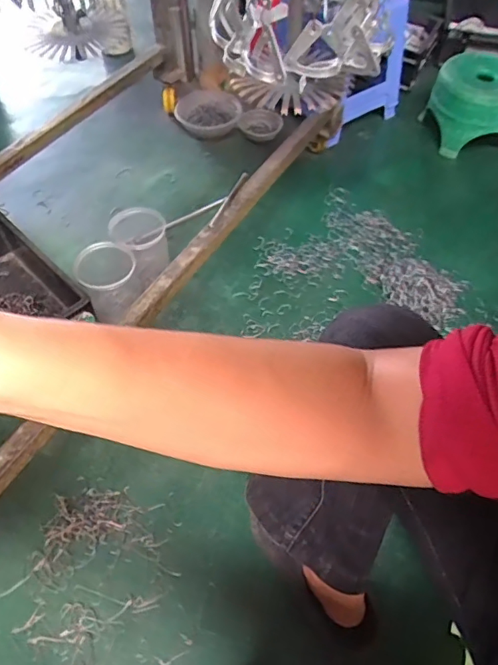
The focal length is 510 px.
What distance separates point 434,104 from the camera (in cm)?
132.6

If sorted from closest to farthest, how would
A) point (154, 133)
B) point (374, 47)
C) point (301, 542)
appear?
point (301, 542)
point (374, 47)
point (154, 133)

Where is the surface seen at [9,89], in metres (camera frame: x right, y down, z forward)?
(-0.720, -0.731, 1.537)

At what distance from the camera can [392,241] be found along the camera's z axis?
111.8 cm

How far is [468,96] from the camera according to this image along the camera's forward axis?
1.219m

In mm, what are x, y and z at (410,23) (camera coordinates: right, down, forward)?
(472, -903, 1481)

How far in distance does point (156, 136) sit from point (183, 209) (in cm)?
29.3

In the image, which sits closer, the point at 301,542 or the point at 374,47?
the point at 301,542

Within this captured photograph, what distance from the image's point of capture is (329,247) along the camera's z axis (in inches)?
43.52

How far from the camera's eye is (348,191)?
123.6cm

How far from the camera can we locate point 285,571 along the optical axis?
70.7 cm

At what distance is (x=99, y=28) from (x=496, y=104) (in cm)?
92.4

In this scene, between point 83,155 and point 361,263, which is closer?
point 361,263

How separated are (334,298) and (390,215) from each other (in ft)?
0.971

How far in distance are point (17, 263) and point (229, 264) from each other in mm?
437

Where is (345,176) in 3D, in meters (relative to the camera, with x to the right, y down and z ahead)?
(0.243, -0.392, 1.275)

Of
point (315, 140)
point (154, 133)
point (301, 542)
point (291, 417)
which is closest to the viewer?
point (291, 417)

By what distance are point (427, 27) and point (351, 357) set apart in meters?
1.668

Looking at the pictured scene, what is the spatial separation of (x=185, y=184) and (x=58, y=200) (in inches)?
11.85

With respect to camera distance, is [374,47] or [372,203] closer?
[374,47]

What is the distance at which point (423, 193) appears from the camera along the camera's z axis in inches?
48.49

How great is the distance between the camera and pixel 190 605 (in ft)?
2.267

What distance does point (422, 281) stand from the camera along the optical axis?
3.302 feet
